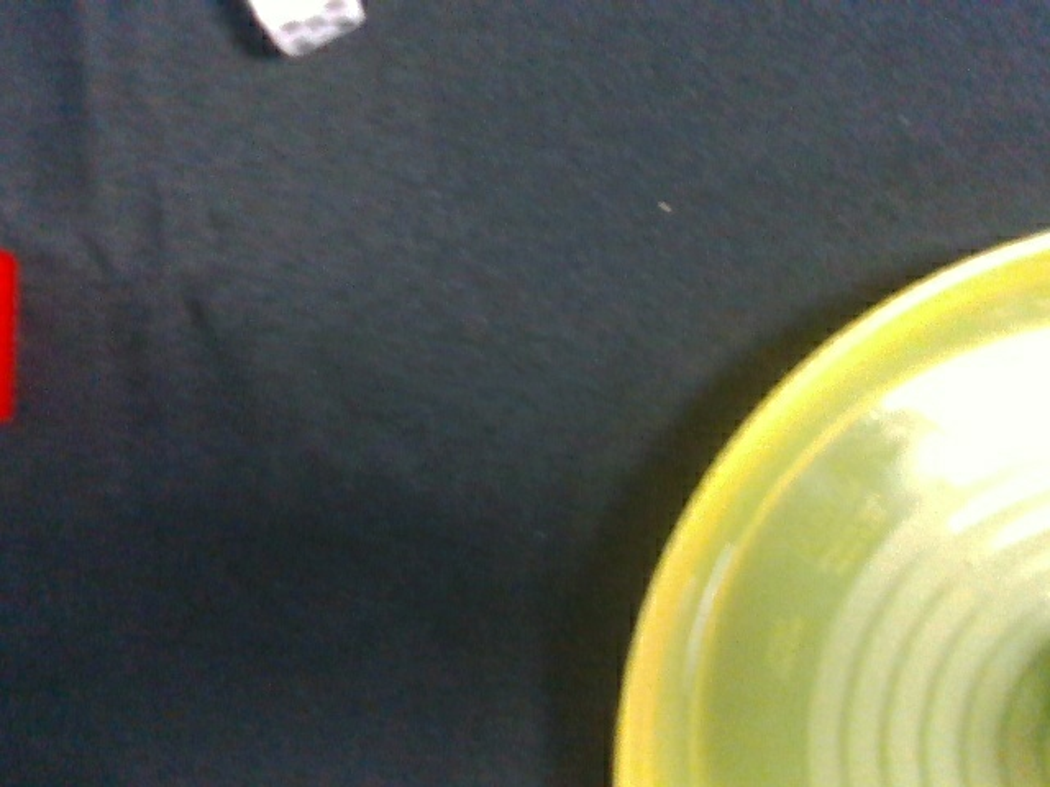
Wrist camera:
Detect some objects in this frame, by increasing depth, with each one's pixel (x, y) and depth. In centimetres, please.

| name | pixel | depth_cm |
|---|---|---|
| yellow green plate | [855, 592] | 18.1 |
| red object | [9, 268] | 18.3 |

